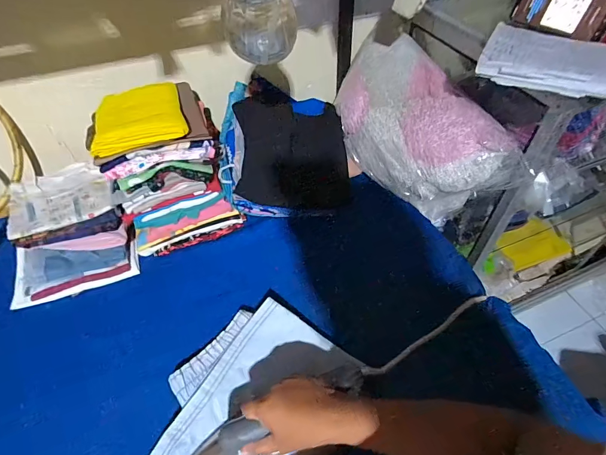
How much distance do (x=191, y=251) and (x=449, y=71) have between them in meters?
0.750

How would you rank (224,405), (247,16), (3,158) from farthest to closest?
(3,158), (224,405), (247,16)

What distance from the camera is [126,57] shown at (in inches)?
27.13

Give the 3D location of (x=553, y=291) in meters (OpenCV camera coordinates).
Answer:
(1.075, 0.272, 1.455)

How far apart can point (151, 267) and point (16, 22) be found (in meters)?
0.463

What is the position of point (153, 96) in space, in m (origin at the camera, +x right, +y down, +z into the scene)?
(-0.269, -0.237, 0.639)

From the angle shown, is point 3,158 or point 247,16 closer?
point 247,16

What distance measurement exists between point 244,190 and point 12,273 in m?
0.454

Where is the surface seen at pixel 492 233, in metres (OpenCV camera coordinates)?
(0.428, 0.013, 0.773)

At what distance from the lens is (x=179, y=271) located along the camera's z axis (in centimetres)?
68.4

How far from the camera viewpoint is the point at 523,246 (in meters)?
1.313

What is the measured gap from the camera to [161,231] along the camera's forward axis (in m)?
0.668

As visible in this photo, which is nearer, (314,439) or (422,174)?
(314,439)

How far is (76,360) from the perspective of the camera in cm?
57.7

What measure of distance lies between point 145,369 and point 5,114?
21.39 inches

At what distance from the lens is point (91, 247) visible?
0.645 meters

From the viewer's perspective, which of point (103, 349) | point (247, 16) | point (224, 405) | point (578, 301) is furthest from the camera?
point (578, 301)

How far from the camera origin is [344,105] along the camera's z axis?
2.437 feet

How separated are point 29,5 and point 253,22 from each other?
0.459m

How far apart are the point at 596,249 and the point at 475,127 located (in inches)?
47.13

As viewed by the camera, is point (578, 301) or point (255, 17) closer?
point (255, 17)

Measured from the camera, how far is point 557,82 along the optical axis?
1.531 ft

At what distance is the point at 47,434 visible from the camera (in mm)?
520
